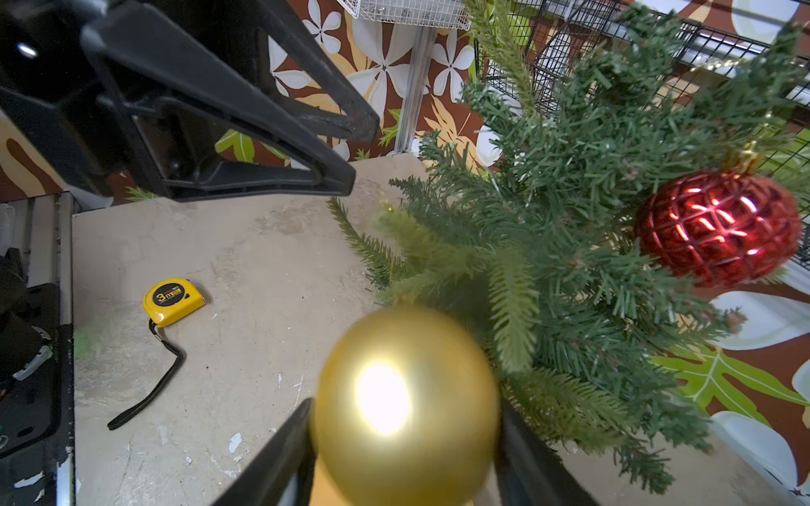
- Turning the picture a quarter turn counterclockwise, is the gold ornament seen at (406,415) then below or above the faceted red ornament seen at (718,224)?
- Below.
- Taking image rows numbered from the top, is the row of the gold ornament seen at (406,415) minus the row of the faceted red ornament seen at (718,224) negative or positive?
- Positive.
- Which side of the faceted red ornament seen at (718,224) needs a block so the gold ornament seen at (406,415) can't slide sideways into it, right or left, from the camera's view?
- Left.
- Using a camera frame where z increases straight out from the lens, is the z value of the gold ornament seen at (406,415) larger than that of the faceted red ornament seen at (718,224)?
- No.
